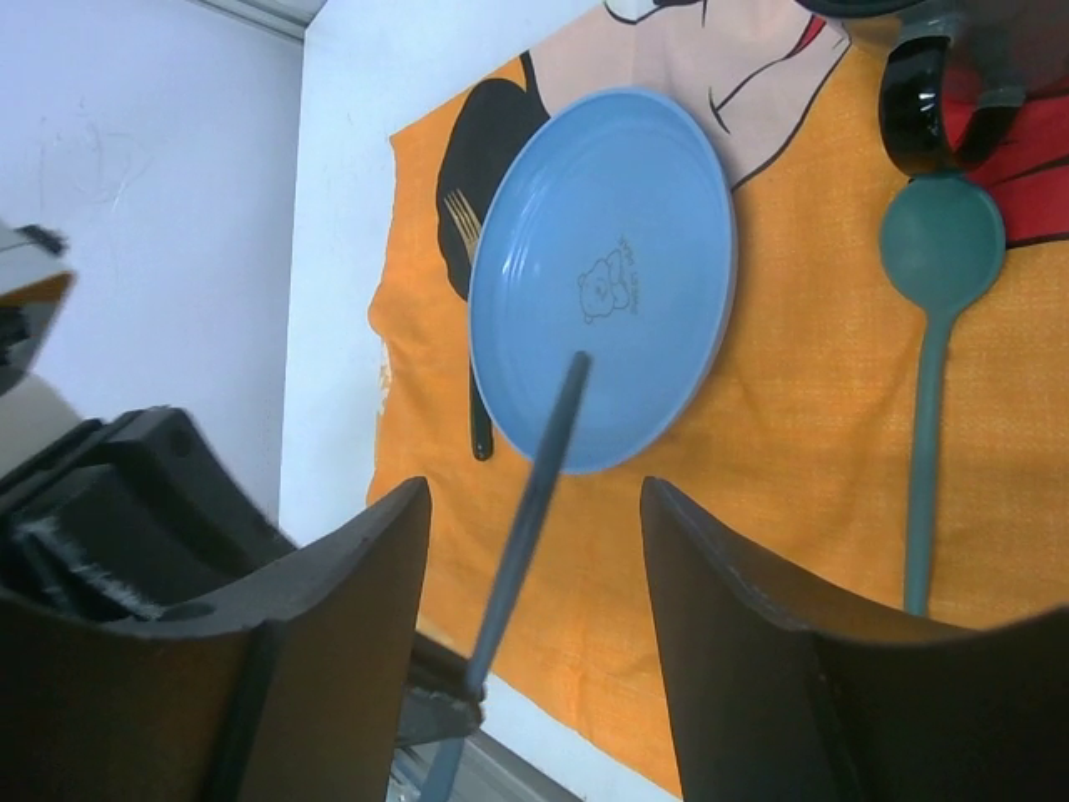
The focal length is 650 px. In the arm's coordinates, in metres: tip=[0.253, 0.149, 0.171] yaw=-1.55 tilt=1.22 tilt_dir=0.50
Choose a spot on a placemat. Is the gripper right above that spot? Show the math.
Placemat: pixel (789, 443)
Where the gripper would land: (858, 481)
Offset right in the picture ≈ -0.029 m
Offset up in the picture ≈ 0.016 m
Picture right, in the arm's axes = (cos(yaw), sin(yaw)) = (cos(-1.55), sin(-1.55)) = (0.021, -1.000)
Picture up, in the arm's axes = (-sin(yaw), cos(yaw)) = (1.000, 0.021)
Move = offset right × picture right + offset up × picture up = -0.029 × (0.021, -1.000) + 0.016 × (1.000, 0.021) = (0.015, 0.029) m
Goal = tip + move = (0.253, 0.149) + (0.015, 0.029) = (0.268, 0.178) m
Length of the move = √(0.015² + 0.029²) = 0.033 m
Lined up (within 0.02 m)? 0.033 ≥ 0.02, so no
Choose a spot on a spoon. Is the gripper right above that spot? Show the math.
Spoon: pixel (941, 233)
Where the gripper would land: (858, 481)
Offset right in the picture ≈ 0.040 m
Offset up in the picture ≈ 0.082 m
Picture right, in the arm's axes = (cos(yaw), sin(yaw)) = (cos(-1.55), sin(-1.55)) = (0.021, -1.000)
Picture up, in the arm's axes = (-sin(yaw), cos(yaw)) = (1.000, 0.021)
Move = offset right × picture right + offset up × picture up = 0.040 × (0.021, -1.000) + 0.082 × (1.000, 0.021) = (0.083, -0.038) m
Goal = tip + move = (0.253, 0.149) + (0.083, -0.038) = (0.336, 0.111) m
Length of the move = √(0.083² + (-0.038)²) = 0.091 m
Lined up (within 0.02 m)? 0.091 ≥ 0.02, so no
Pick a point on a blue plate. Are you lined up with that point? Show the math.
Blue plate: pixel (607, 243)
Where the gripper would land: (858, 481)
Offset right in the picture ≈ -0.132 m
Offset up in the picture ≈ 0.131 m
Picture right, in the arm's axes = (cos(yaw), sin(yaw)) = (cos(-1.55), sin(-1.55)) = (0.021, -1.000)
Picture up, in the arm's axes = (-sin(yaw), cos(yaw)) = (1.000, 0.021)
Move = offset right × picture right + offset up × picture up = -0.132 × (0.021, -1.000) + 0.131 × (1.000, 0.021) = (0.128, 0.135) m
Goal = tip + move = (0.253, 0.149) + (0.128, 0.135) = (0.381, 0.284) m
Length of the move = √(0.128² + 0.135²) = 0.186 m
Lined up (within 0.02 m)? 0.186 ≥ 0.02, so no
